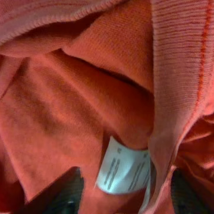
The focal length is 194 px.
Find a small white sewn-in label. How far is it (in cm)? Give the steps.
Pixel: (118, 169)
Edge pixels: (101, 166), (150, 182)
Apparent span = √((150 - 101)² + (182 - 166)²) = 52 px
Real span ≈ 2.6 cm
Distance from the camera = focal length × real span / apparent span = 194 × 2.6 / 52 = 9.7 cm
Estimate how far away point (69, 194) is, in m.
0.075
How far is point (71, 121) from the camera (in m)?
0.096
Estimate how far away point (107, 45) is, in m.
0.074
